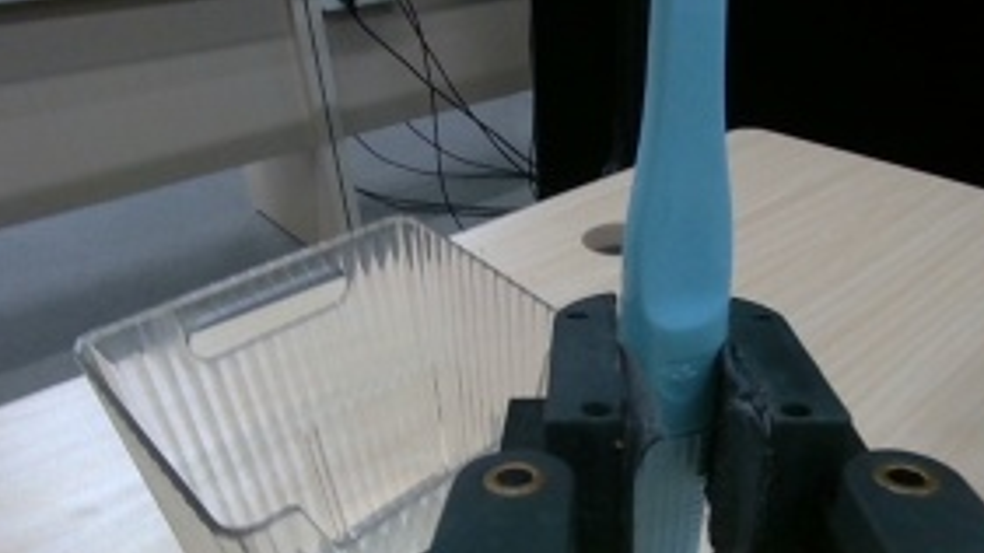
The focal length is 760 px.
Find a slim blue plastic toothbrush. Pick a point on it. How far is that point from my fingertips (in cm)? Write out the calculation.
Where the fingertips would meet: pixel (667, 355), depth: about 11.4 cm
Slim blue plastic toothbrush: pixel (677, 243), depth: about 8.4 cm
Forward = object depth - fingertip depth = 8.4 - 11.4 = -3.0 cm
Right of the fingertips: about -0.1 cm
Down from the fingertips: about -1.4 cm
Distance = sqrt(forward^2 + right^2 + down^2) = sqrt((-3.0)^2 + (-0.1)^2 + (-1.4)^2) = 3.3 cm
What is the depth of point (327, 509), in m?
0.282
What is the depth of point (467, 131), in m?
1.977
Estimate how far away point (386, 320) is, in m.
0.275
